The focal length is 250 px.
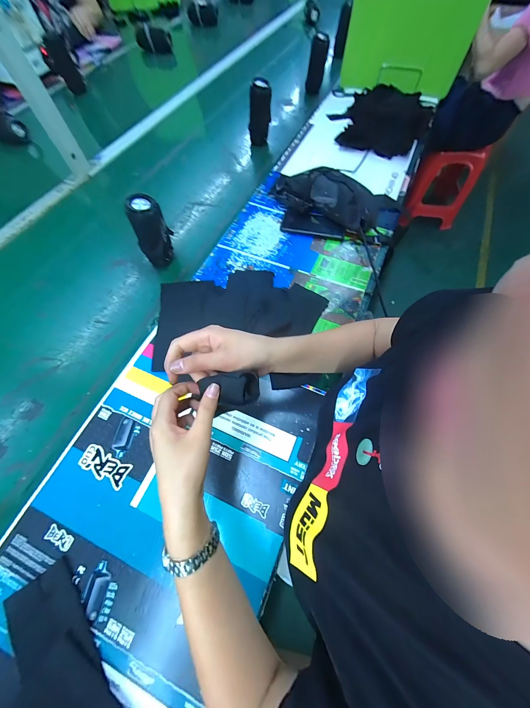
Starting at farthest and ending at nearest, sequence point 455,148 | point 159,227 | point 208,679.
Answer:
point 455,148 > point 159,227 > point 208,679

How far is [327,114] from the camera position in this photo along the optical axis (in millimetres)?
875

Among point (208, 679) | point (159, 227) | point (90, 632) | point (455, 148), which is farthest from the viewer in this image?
point (455, 148)

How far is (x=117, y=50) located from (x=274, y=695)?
1812 mm

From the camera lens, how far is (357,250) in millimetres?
612

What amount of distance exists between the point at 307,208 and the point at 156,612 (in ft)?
2.696

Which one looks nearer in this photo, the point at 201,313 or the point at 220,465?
the point at 220,465

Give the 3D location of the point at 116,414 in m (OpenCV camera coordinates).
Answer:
(-0.261, 0.106, 0.446)

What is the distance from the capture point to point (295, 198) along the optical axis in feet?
2.211

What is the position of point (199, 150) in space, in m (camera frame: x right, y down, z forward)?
(-0.209, -0.645, 0.806)

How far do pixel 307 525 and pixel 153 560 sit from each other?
0.895 feet

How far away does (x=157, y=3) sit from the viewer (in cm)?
121.4

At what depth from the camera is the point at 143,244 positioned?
0.539 m

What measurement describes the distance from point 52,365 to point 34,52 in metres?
1.113

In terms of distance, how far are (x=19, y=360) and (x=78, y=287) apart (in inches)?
7.41

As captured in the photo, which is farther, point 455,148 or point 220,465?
point 455,148

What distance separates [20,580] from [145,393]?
11.28 inches

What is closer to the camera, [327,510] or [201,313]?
[327,510]

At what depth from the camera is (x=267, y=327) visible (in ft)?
1.629

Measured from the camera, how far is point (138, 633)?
1.073 ft

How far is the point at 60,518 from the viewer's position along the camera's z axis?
37.9cm

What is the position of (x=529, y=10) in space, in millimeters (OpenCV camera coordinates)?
(822, -1065, 789)

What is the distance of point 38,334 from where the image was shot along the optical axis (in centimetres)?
52.6
